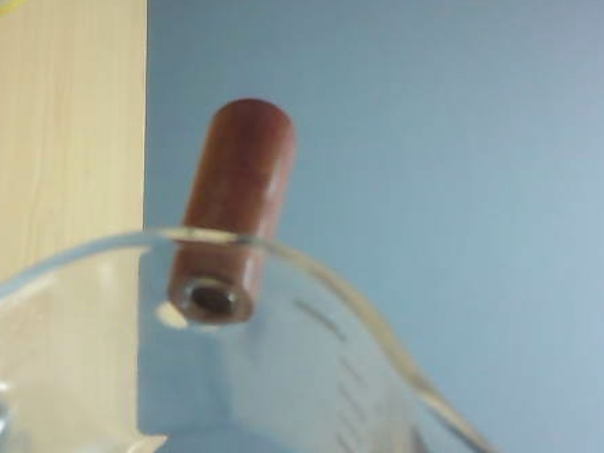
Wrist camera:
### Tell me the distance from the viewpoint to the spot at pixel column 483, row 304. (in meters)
1.568

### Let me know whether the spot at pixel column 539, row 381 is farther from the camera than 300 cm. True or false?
false

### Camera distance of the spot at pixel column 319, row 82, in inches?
73.8

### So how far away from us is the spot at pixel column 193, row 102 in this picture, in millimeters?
1997

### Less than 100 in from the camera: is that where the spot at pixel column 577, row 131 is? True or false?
true

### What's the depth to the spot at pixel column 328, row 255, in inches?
67.6

